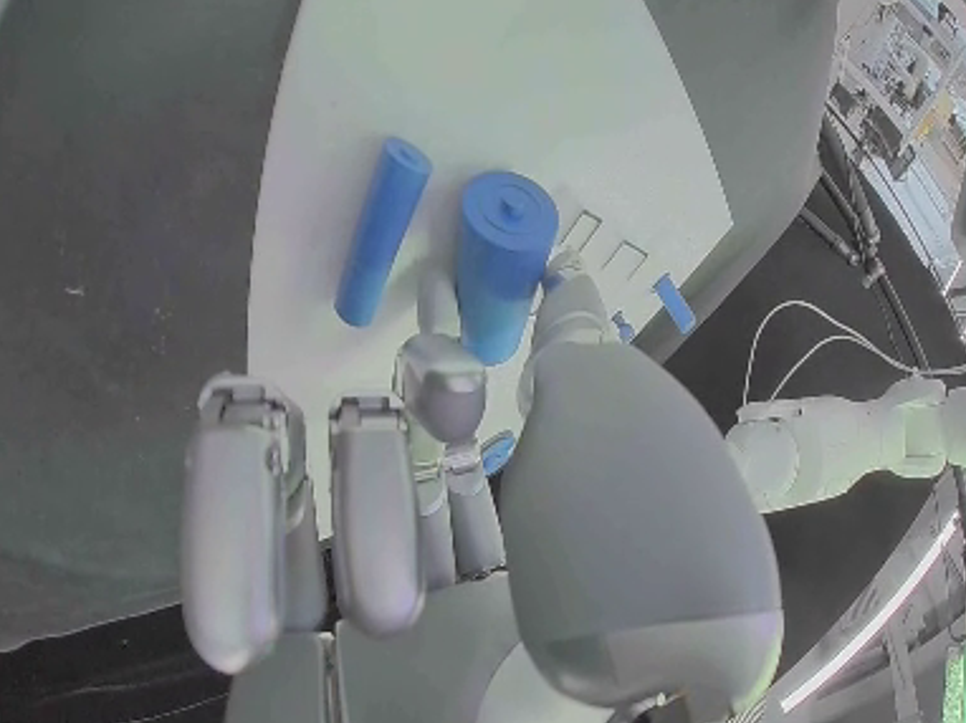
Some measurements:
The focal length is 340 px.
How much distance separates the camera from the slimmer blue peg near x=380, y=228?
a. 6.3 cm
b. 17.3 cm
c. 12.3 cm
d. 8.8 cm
d

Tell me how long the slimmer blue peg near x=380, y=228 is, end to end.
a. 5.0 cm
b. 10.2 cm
a

